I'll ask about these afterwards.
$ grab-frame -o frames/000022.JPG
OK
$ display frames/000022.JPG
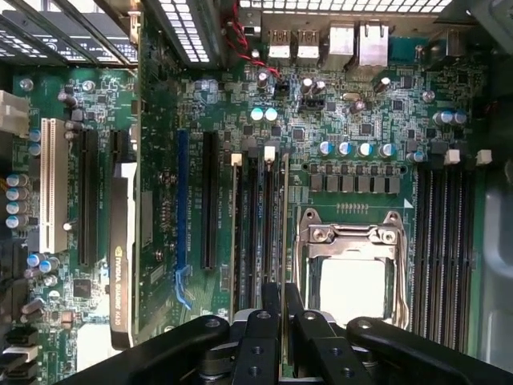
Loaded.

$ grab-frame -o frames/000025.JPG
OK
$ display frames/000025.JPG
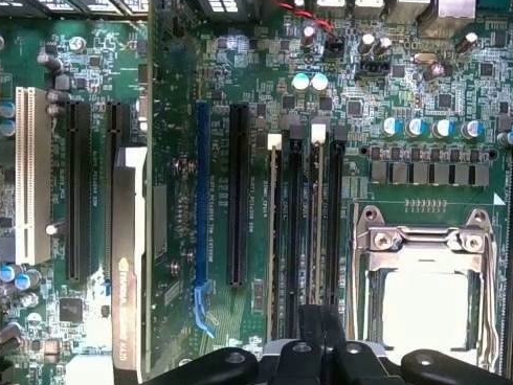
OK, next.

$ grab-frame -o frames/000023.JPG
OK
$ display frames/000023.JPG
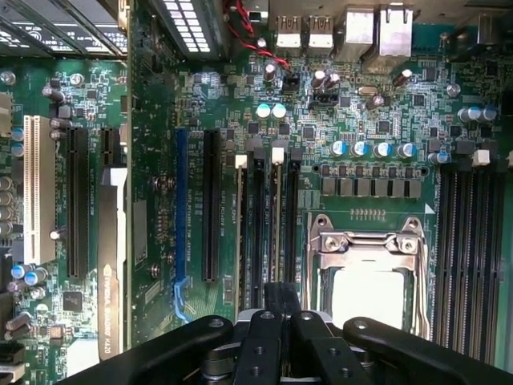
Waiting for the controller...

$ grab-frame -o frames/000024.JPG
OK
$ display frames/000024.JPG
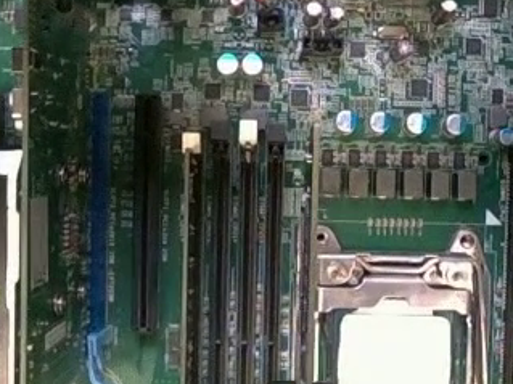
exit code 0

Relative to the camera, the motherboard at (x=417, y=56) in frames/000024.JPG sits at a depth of 24.5cm.
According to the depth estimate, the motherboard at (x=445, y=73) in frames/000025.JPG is 20.1cm from the camera.
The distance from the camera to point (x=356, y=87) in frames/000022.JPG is 21.1cm.
